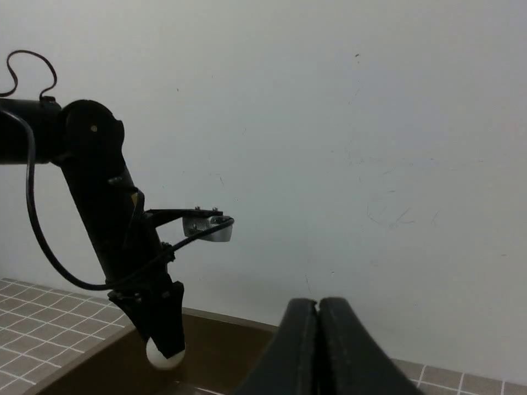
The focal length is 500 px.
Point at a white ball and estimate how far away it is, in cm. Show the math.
Location: (164, 364)
Edges: (146, 350), (180, 362)
Span in pixels = √((180 - 146)² + (362 - 350)²) = 36 px
Real span ≈ 3.7 cm
Depth = focal length × real span / span in pixels = 500 × 3.7 / 36 = 51.4 cm
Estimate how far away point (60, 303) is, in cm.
89.2
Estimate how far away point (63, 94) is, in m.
0.78
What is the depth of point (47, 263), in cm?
93.0
